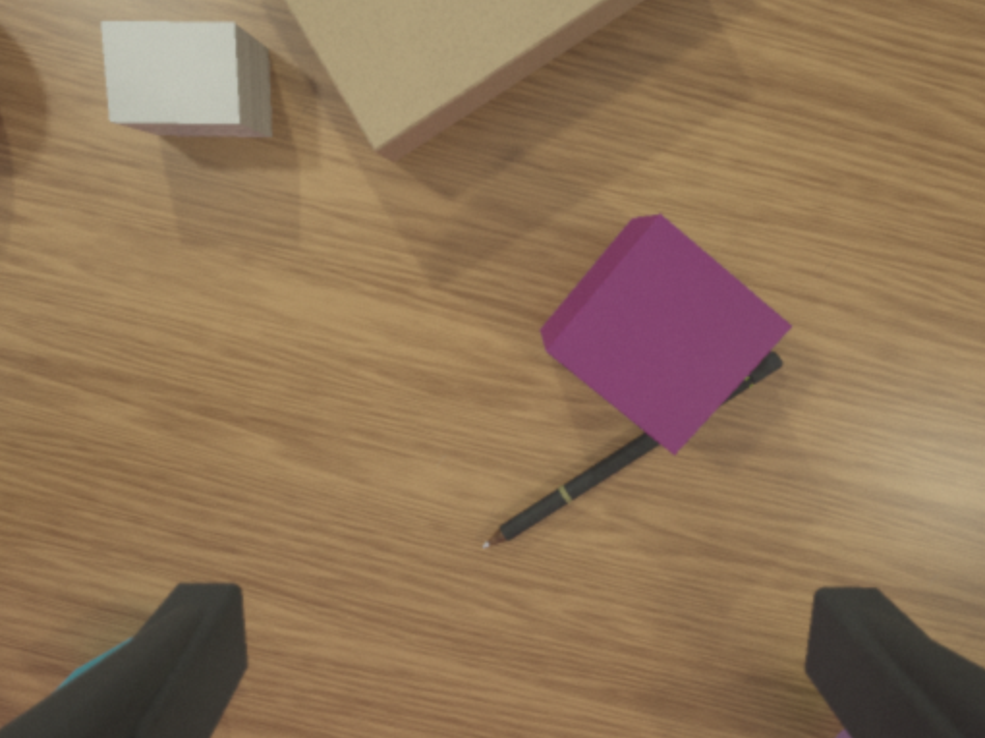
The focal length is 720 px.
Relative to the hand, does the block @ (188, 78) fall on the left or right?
Left.

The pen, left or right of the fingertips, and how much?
Right 0.041 meters.

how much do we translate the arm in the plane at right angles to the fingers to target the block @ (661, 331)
Right 0.046 meters, then up 0.028 meters.

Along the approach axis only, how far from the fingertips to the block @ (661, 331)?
About 0.115 meters.

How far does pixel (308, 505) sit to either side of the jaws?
Left 0.077 meters.

